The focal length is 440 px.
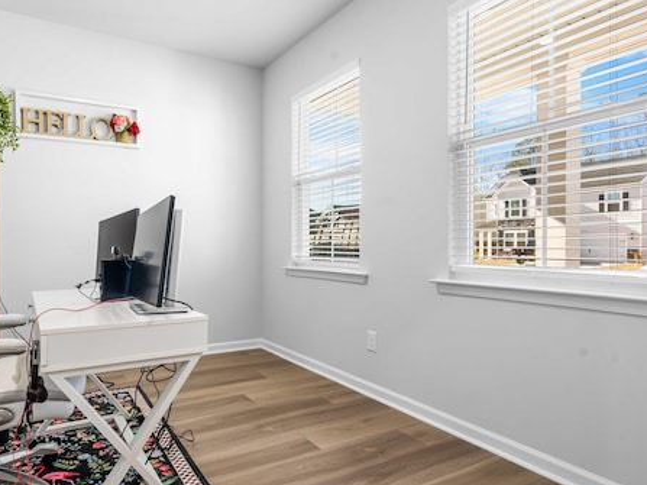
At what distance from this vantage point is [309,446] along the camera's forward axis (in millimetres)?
2203

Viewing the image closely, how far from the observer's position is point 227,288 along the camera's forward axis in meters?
4.09

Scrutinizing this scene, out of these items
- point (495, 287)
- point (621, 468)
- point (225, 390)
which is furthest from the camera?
point (225, 390)

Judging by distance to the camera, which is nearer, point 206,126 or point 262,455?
point 262,455

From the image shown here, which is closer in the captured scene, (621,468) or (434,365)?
(621,468)

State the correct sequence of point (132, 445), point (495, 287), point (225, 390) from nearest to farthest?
point (132, 445), point (495, 287), point (225, 390)

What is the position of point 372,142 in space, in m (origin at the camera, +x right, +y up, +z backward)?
(0.31, 0.66, -3.02)

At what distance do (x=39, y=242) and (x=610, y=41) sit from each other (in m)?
3.60

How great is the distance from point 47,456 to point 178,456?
1.92 feet

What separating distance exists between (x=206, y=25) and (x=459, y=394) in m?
3.14

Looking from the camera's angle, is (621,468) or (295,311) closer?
(621,468)

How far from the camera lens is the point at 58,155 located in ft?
10.6

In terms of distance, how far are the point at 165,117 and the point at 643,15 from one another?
3.20 m

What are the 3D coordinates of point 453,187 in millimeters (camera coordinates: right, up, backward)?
(689, 295, -2511)

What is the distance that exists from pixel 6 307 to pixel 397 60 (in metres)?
3.22

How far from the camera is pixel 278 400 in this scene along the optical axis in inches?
112

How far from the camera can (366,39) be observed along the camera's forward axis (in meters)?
3.06

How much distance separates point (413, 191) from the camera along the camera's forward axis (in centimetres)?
271

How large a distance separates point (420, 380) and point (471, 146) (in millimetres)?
1329

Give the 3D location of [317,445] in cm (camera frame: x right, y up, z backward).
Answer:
(-4, -102, -223)

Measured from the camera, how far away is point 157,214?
1.60 m

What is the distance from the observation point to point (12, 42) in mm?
3076

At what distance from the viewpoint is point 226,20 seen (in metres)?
3.37
